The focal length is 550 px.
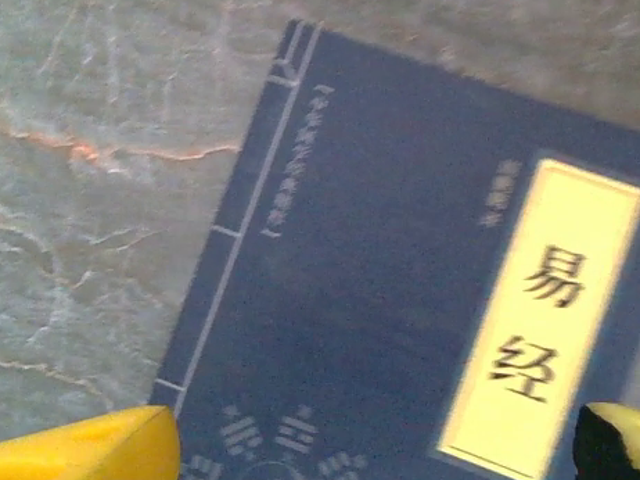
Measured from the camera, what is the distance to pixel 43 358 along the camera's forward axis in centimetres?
18.0

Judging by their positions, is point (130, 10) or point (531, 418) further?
point (130, 10)

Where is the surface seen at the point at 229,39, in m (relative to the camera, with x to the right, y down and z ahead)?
(-0.029, -0.065, 0.179)

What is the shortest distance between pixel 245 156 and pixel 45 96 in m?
0.070

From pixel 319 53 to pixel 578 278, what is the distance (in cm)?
10.8

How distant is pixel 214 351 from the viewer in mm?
173

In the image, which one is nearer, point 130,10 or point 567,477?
point 567,477

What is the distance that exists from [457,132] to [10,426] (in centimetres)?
17.0

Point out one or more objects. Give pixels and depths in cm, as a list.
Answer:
- yellow label (543, 315): 16.2 cm
- navy book (396, 357): 16.7 cm
- grey table (64, 107): 18.3 cm

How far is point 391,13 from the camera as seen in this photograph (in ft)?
0.571

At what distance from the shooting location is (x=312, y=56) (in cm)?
17.5

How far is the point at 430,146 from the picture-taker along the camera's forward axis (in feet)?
0.560

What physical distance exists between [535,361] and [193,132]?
0.129 metres

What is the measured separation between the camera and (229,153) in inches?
6.98

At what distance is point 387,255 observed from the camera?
0.557ft

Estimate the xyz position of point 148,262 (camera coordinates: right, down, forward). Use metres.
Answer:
(-0.054, 0.007, 0.178)

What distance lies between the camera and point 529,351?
0.530ft
